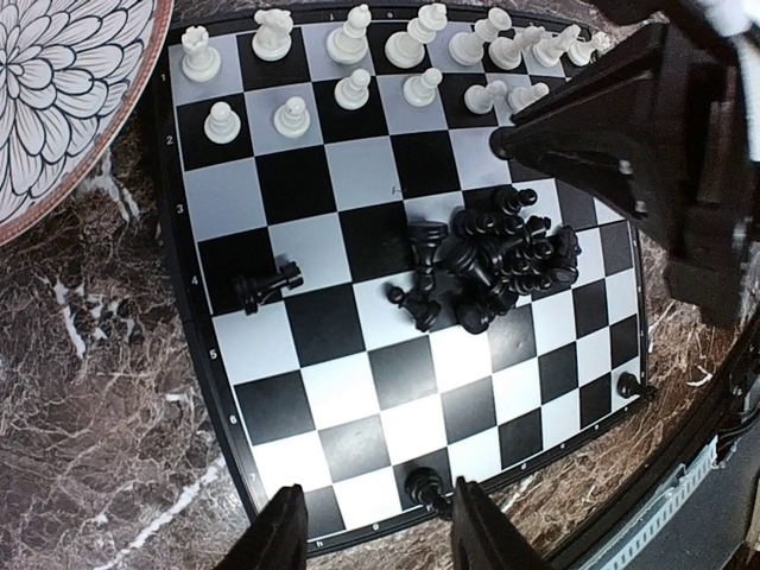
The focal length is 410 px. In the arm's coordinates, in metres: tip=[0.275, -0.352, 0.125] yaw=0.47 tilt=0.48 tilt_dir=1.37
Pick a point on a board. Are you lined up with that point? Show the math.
Board: pixel (330, 397)
Going straight down, the gripper lands at: (315, 396)
Error right in the picture ≈ 0.008 m
Error up in the picture ≈ 0.000 m
Picture right, in the arm's axes = (cos(yaw), sin(yaw)) = (cos(0.47), sin(0.47)) = (0.892, 0.453)
Picture up, in the arm's axes = (-sin(yaw), cos(yaw)) = (-0.453, 0.892)
Move = error right × picture right + error up × picture up = 0.008 × (0.892, 0.453) + 0.000 × (-0.453, 0.892) = (0.007, 0.004) m
Goal = tip + move = (0.275, -0.352) + (0.007, 0.004) = (0.282, -0.348) m
Distance to move = √(0.007² + 0.004²) = 0.008 m
Lined up (within 0.02 m)? 0.008 < 0.02, so yes
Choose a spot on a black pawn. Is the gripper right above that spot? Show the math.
Black pawn: pixel (423, 311)
Going straight down, the gripper lands at: (315, 396)
Error right in the picture ≈ 0.048 m
Error up in the picture ≈ 0.039 m
Picture right, in the arm's axes = (cos(yaw), sin(yaw)) = (cos(0.47), sin(0.47)) = (0.892, 0.453)
Picture up, in the arm's axes = (-sin(yaw), cos(yaw)) = (-0.453, 0.892)
Move = error right × picture right + error up × picture up = 0.048 × (0.892, 0.453) + 0.039 × (-0.453, 0.892) = (0.025, 0.057) m
Goal = tip + move = (0.275, -0.352) + (0.025, 0.057) = (0.300, -0.295) m
Distance to move = √(0.025² + 0.057²) = 0.062 m
Lined up (within 0.02 m)? 0.062 ≥ 0.02, so no
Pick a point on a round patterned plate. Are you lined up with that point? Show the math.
Round patterned plate: pixel (77, 58)
Going straight down, the gripper lands at: (315, 396)
Error right in the picture ≈ -0.120 m
Error up in the picture ≈ 0.168 m
Picture right, in the arm's axes = (cos(yaw), sin(yaw)) = (cos(0.47), sin(0.47)) = (0.892, 0.453)
Picture up, in the arm's axes = (-sin(yaw), cos(yaw)) = (-0.453, 0.892)
Move = error right × picture right + error up × picture up = -0.120 × (0.892, 0.453) + 0.168 × (-0.453, 0.892) = (-0.183, 0.095) m
Goal = tip + move = (0.275, -0.352) + (-0.183, 0.095) = (0.092, -0.257) m
Distance to move = √((-0.183)² + 0.095²) = 0.206 m
Lined up (within 0.02 m)? 0.206 ≥ 0.02, so no
